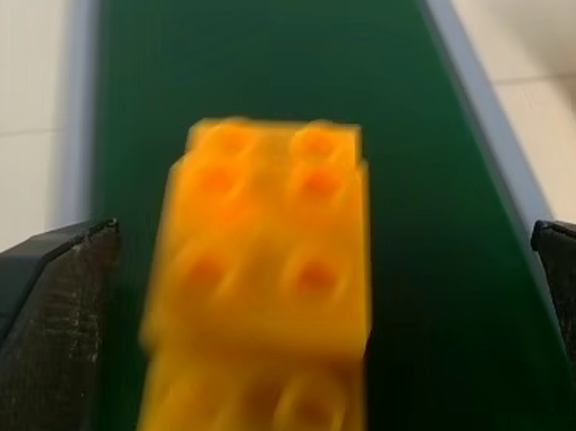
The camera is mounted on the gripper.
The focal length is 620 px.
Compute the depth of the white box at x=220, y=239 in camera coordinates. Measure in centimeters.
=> I'd need a view that shows the white box, and this one doesn't.
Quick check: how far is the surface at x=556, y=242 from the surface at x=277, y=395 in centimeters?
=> 4.7 cm
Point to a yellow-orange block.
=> x=258, y=315
